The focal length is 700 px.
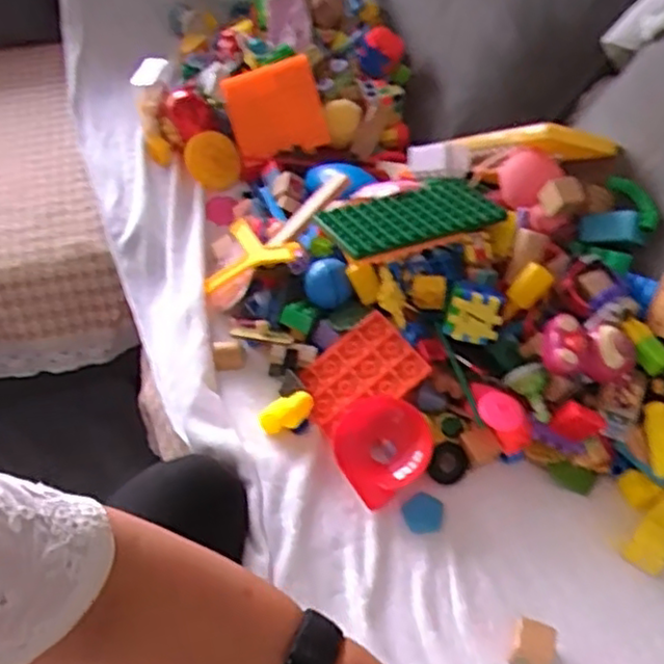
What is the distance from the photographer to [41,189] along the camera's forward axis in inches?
37.68

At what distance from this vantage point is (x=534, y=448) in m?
0.685

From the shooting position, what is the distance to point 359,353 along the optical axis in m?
0.731

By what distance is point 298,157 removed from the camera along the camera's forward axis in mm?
957

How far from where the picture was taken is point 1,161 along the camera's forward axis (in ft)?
3.344

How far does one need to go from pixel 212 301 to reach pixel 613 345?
43.8 centimetres

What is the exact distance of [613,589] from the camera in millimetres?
613

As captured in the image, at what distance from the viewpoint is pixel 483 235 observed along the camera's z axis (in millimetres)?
750

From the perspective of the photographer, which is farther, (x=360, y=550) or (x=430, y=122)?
(x=430, y=122)

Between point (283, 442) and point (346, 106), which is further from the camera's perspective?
point (346, 106)

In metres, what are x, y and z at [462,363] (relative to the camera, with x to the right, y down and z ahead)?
(0.132, 0.031, 0.706)

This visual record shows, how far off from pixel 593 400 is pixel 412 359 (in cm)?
17.9

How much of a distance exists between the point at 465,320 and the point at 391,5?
0.623m

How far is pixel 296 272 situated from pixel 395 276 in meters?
0.123

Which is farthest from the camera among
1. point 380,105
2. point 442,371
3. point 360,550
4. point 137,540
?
point 380,105

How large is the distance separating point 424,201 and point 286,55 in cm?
38.9

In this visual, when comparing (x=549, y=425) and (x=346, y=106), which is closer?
(x=549, y=425)

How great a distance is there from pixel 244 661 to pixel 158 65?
34.70 inches

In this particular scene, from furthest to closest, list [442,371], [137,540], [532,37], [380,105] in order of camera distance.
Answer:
[380,105], [532,37], [442,371], [137,540]

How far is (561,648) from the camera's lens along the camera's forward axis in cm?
58.0

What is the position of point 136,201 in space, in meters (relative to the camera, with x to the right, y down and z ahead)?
(-0.265, -0.177, 0.954)

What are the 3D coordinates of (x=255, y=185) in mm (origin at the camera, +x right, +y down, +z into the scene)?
(-104, -198, 949)

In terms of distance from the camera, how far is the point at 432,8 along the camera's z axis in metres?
1.043
